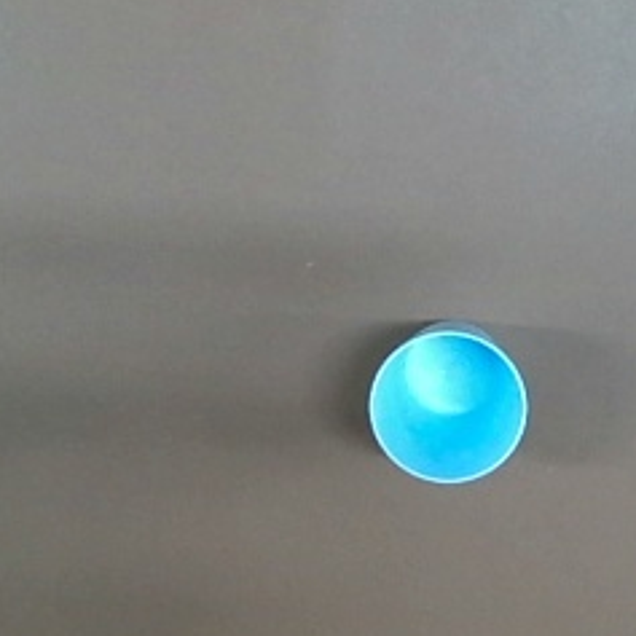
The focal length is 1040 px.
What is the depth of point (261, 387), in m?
0.60
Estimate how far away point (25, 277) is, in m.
0.59
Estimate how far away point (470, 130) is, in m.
0.56
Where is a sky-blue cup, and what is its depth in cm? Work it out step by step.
Pixel: (452, 403)
Opposite edges: (368, 405), (527, 405)
Size in pixels = 527 - 368 = 159 px
True size ≈ 8.5 cm
Depth = focal length * true size / size in pixels = 1040 * 8.5 / 159 = 55.6 cm
